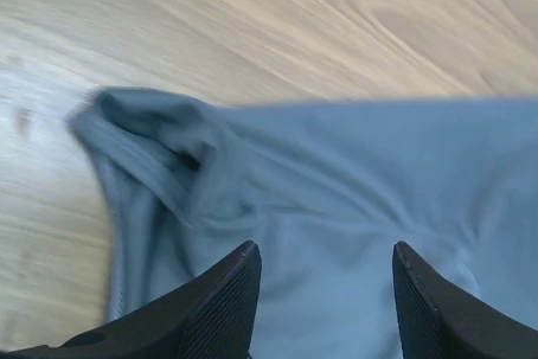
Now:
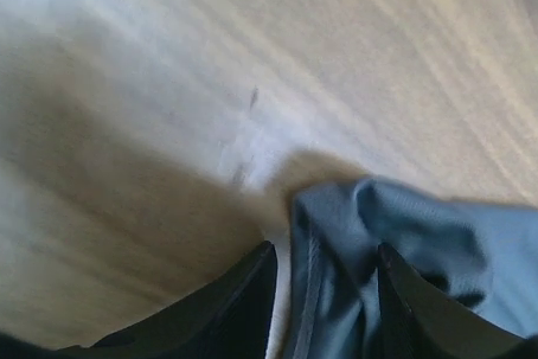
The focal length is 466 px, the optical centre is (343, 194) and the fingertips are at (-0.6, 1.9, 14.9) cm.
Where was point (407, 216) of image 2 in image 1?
[147, 110]
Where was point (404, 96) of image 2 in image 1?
[151, 36]
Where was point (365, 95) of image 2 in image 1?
[113, 42]
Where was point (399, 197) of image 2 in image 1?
[134, 97]
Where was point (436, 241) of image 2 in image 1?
[182, 124]
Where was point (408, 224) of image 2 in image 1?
[153, 116]
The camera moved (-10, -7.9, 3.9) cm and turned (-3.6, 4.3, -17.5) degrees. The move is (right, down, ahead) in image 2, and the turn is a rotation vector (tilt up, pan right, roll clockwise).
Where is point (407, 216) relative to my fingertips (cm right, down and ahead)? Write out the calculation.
Same point in image 1: (147, 110)
Lens distortion: small
Without the rotation = (147, 110) rotated by (3.6, -4.3, 17.5) degrees = (142, 13)
Shift in x = 142 − 407 = -265 px
Pixels from centre = 142 − 343 = -201 px
Depth = (focal length × move right − pixels from centre × move ahead) ÷ shift = (466 × (-10) − (-201) × 3.9) ÷ (-265) = (-4660 − (-783.9)) ÷ (-265) = -3876.1 ÷ (-265) = 14.6 cm
Right of the camera = (x − centre x) × depth ÷ focal length = (407 − 343) × 14.6 ÷ 466 = 2.0 cm
Down from the camera = (y − centre y) × depth ÷ focal length = (216 − 194) × 14.6 ÷ 466 = 0.7 cm
Offset = (right, down, depth) − fingertips = (2.0, 0.7, 14.6) − (-0.6, 1.9, 14.9) = (2.6, -1.2, -0.3) cm
Is that point where the fingertips would close? maybe
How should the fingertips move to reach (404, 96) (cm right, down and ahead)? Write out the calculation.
Same point in image 1: (151, 36)
Lens distortion: small
Without the rotation = (151, 36) rotated by (3.6, -4.3, 17.5) degrees = (168, -62)
Shift in x = 168 − 404 = -236 px
Pixels from centre = 168 − 343 = -175 px
Depth = (focal length × move right − pixels from centre × move ahead) ÷ shift = (466 × (-10) − (-175) × 3.9) ÷ (-236) = (-4660 − (-682.5)) ÷ (-236) = -3977.5 ÷ (-236) = 16.9 cm
Right of the camera = (x − centre x) × depth ÷ focal length = (404 − 343) × 16.9 ÷ 466 = 2.2 cm
Down from the camera = (y − centre y) × depth ÷ focal length = (96 − 194) × 16.9 ÷ 466 = -3.6 cm
Offset = (right, down, depth) − fingertips = (2.2, -3.6, 16.9) − (-0.6, 1.9, 14.9) = (2.8, -5.5, 2.0) cm
Is that point where the fingertips would close? no
